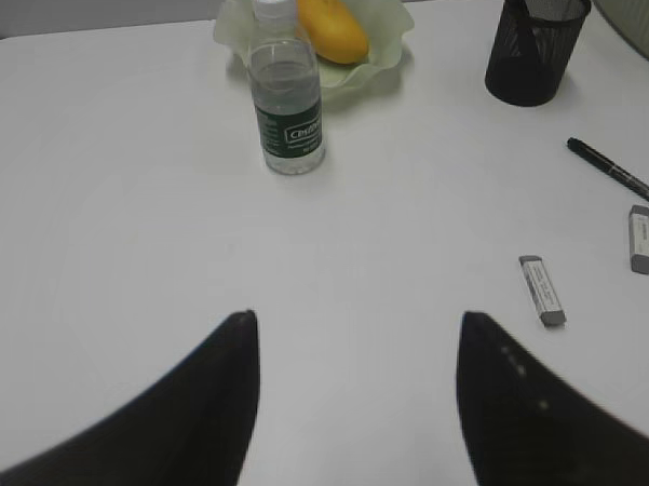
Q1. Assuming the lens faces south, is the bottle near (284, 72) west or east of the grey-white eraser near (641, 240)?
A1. east

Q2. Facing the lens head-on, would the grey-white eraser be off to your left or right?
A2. left

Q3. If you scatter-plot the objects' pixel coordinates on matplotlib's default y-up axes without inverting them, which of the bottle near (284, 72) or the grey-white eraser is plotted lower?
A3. the bottle

